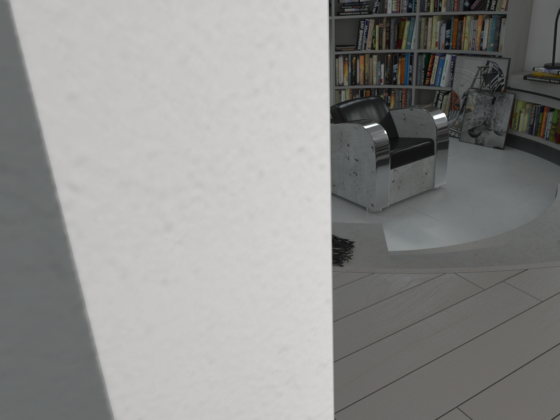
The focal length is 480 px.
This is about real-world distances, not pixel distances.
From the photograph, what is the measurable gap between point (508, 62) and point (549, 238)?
2812mm

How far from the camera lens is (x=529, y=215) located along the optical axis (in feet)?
11.3

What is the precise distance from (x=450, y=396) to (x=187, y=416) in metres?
0.95

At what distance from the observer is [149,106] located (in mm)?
240

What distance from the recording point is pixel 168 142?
0.82ft

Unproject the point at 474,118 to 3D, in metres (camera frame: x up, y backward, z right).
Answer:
(0.79, -4.98, 2.00)

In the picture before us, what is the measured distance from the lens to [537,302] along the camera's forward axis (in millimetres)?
1393

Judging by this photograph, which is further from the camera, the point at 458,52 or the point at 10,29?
the point at 458,52

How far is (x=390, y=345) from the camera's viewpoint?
1.26 meters

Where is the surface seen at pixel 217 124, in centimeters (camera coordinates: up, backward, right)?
(4, -26, -3)

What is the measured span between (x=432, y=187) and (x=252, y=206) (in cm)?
382

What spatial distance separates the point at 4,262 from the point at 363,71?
567 cm

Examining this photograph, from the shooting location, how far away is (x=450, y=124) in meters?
5.27

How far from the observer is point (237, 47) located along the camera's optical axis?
25 cm

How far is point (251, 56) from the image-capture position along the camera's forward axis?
259 millimetres

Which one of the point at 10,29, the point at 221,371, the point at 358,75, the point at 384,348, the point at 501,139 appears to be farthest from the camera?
the point at 358,75

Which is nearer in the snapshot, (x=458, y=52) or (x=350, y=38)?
(x=458, y=52)

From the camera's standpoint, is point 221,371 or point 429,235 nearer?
point 221,371

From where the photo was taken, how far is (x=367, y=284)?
60.1 inches

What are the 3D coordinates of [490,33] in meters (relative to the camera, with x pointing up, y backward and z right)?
(1.61, -4.82, 2.09)

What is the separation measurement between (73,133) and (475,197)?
3909mm

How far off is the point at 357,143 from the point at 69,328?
3.36 meters

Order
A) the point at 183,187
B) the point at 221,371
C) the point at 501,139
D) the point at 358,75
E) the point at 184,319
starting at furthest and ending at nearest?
the point at 358,75, the point at 501,139, the point at 221,371, the point at 184,319, the point at 183,187
